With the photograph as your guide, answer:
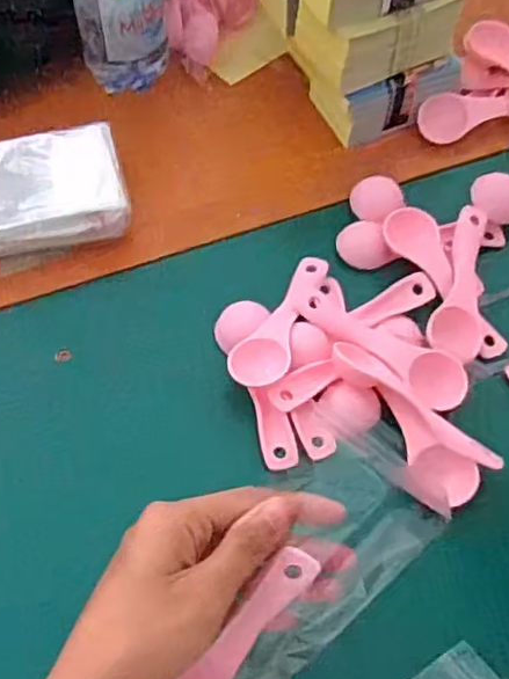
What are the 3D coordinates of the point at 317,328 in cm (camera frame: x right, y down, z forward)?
(3.7, -0.5, 42.2)

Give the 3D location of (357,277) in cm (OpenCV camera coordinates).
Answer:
(6.7, -4.0, 46.5)

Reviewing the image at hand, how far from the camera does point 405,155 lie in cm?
51.8

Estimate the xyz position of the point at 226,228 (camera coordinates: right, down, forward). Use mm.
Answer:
(-22, -77, 484)

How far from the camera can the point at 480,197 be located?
48.2cm

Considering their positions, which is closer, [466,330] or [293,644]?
[293,644]

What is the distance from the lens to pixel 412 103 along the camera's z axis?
1.716ft

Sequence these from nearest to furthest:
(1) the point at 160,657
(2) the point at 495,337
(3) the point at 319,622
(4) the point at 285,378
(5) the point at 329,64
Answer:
(1) the point at 160,657
(3) the point at 319,622
(4) the point at 285,378
(2) the point at 495,337
(5) the point at 329,64

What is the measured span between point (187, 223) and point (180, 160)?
5.7 centimetres

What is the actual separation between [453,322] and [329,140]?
177 mm

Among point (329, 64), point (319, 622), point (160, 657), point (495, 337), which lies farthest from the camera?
point (329, 64)

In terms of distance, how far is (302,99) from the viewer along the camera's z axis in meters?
0.547

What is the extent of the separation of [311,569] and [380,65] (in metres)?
0.358

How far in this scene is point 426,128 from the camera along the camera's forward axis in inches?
20.62

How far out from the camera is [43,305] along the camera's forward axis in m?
0.463

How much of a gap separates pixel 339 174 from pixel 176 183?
11.8 centimetres

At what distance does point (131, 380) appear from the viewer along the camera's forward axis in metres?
0.484

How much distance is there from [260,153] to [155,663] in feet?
1.261

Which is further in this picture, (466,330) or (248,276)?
(248,276)

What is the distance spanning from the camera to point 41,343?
46.3 centimetres

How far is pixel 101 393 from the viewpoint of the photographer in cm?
47.7

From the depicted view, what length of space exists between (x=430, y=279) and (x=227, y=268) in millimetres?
136

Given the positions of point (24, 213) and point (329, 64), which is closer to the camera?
point (24, 213)
